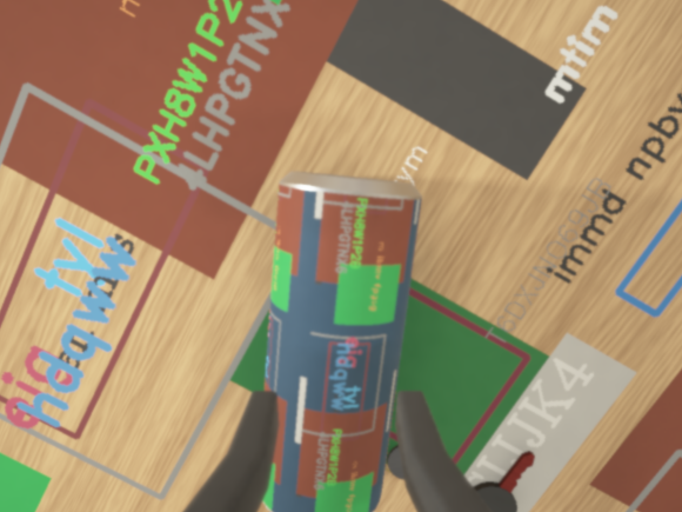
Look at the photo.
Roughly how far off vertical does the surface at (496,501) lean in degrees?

90

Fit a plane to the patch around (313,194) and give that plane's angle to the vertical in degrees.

65

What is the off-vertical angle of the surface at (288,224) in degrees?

42

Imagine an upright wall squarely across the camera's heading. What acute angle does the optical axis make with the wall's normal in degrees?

79

